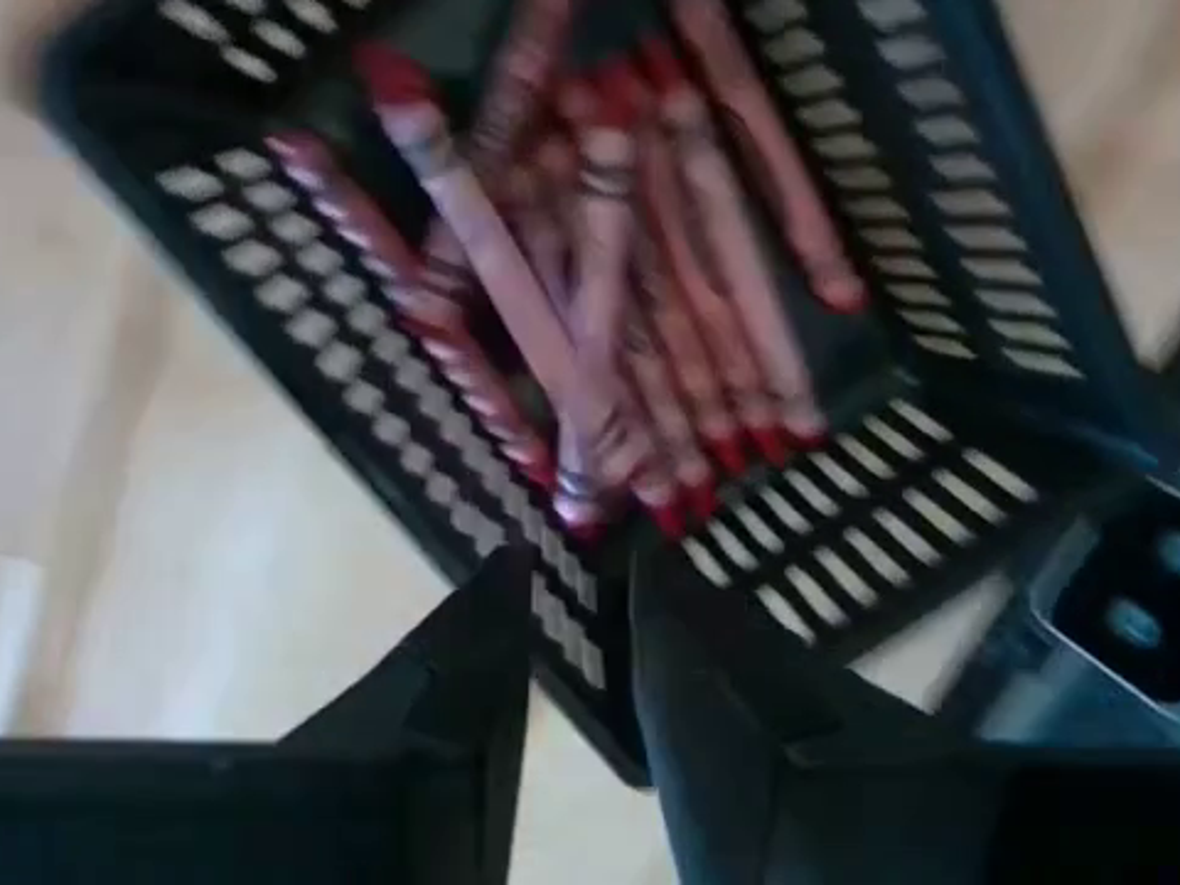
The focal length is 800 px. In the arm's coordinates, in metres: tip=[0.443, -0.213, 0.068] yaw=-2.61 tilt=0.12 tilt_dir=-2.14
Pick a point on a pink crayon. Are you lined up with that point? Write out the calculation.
Pink crayon: at (347, 207)
Spot straight below the gripper: (531, 454)
Error right in the image ≈ -0.036 m
Error up in the image ≈ 0.050 m
Image right, in the arm's axes = (cos(yaw), sin(yaw)) = (cos(-2.61), sin(-2.61)) = (-0.862, -0.507)
Image up, in the arm's axes = (-sin(yaw), cos(yaw)) = (0.507, -0.862)
Move = error right * image right + error up * image up = -0.036 * (-0.862, -0.507) + 0.050 * (0.507, -0.862) = (0.056, -0.025) m
New position = tip + move = (0.443, -0.213) + (0.056, -0.025) = (0.499, -0.238) m
Distance to move = sqrt(0.056^2 + (-0.025)^2) = 0.061 m
Lined up (within 0.02 m)? 0.061 >= 0.02, so no
